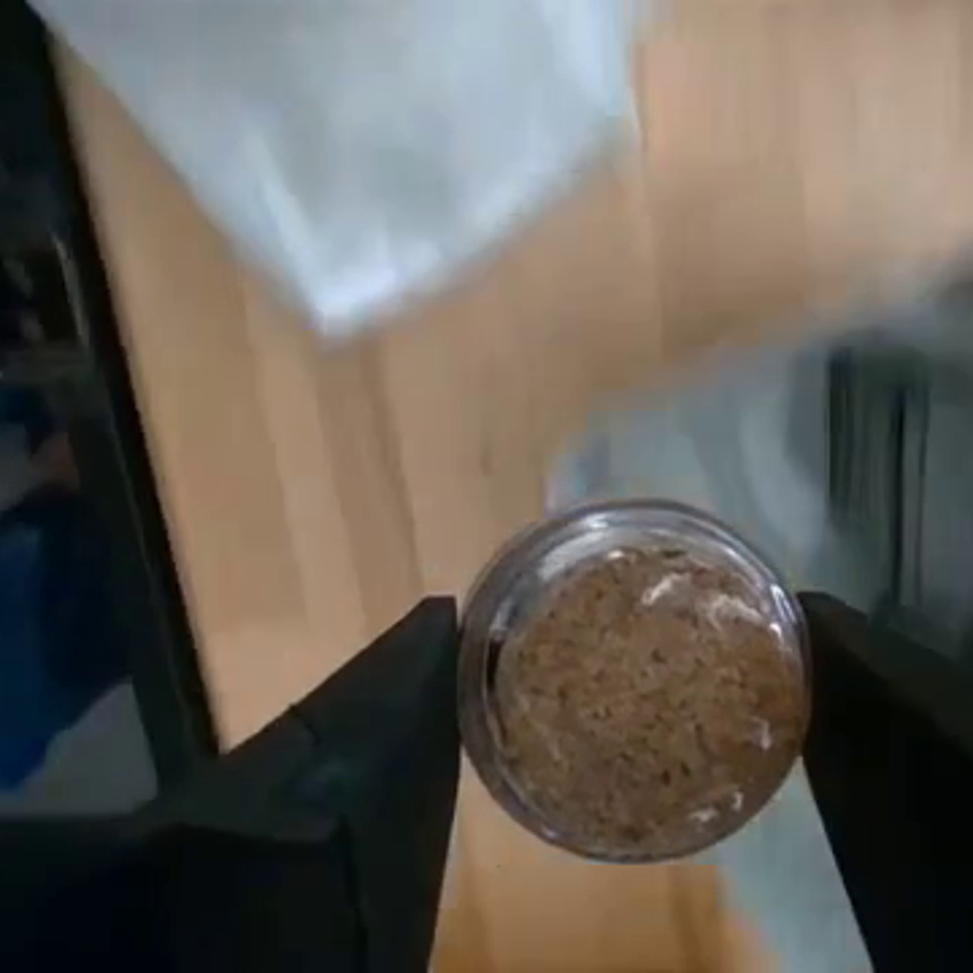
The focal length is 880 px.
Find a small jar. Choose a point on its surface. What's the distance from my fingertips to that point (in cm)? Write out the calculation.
Where the fingertips would meet: at (623, 636), depth ≈ 10.9 cm
Small jar: at (636, 679), depth ≈ 8.8 cm
Forward = object depth - fingertip depth = 8.8 - 10.9 = -2.1 cm
Right of the fingertips ≈ -0.1 cm
Down from the fingertips ≈ 0.1 cm
Straight-line distance = √(forward² + right² + down²) = √((-2.1)² + (-0.1)² + 0.1²) = 2.1 cm
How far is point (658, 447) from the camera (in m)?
0.29
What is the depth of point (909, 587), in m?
0.22
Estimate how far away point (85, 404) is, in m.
0.31
